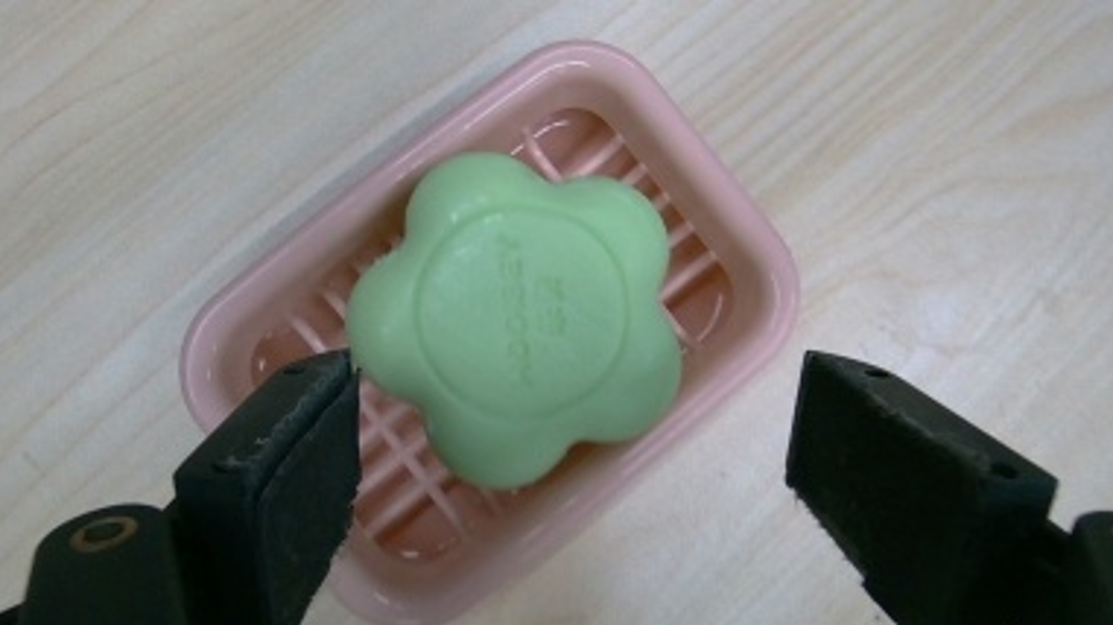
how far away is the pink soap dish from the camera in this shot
approximately 15.5 centimetres
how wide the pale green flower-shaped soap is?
approximately 5.8 centimetres
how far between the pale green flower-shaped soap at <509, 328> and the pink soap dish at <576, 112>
approximately 6.9 centimetres
